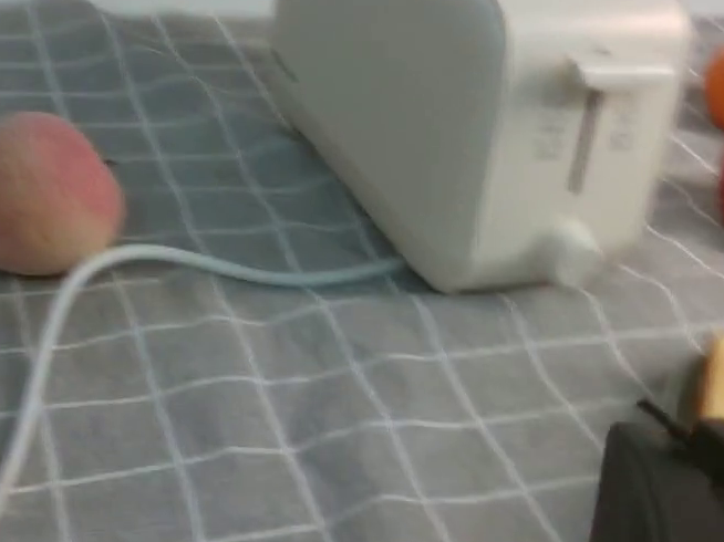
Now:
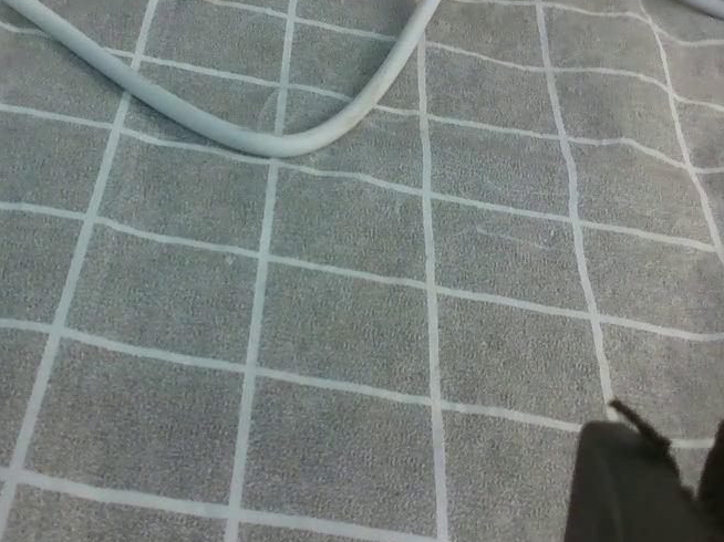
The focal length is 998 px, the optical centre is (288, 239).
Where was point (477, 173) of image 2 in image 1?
[110, 527]
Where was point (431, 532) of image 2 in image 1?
out of view
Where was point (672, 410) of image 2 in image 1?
out of view
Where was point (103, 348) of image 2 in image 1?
out of view
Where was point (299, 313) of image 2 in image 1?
out of view
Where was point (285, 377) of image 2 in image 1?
out of view
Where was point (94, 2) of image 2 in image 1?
out of view
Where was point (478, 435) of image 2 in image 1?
out of view
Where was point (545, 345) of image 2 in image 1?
out of view
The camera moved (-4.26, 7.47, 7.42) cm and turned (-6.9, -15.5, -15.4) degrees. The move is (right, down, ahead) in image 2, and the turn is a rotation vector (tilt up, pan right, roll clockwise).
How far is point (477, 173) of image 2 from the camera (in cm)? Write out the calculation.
In image 1: (110, 527)
Lens distortion: small
Without the rotation = (110, 527) rotated by (6.9, 15.5, 15.4) degrees = (329, 378)
Disparity in y = 378 - 173 = 205 px
Pixels from centre = 378 - 239 = 139 px
Depth = (focal length * move down - pixels from centre * move ahead) / disparity = (998 * 7.47 - 139 * 7.42) / 205 = (7455.06 - 1031.38) / 205 = 6423.68 / 205 = 31.3 cm
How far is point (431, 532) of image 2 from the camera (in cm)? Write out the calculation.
In image 1: out of view, so can't triangulate
Depth ≈ 22.5 cm
